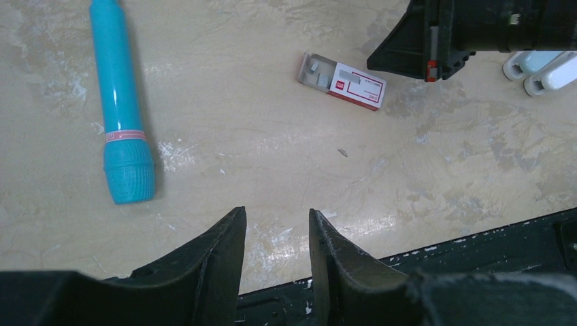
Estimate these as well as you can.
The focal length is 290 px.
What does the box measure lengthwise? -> I'd say 10.6 cm.
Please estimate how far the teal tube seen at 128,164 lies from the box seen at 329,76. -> Around 23.9 cm.
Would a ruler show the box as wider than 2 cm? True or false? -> true
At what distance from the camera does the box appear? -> Maybe 35.1 cm.
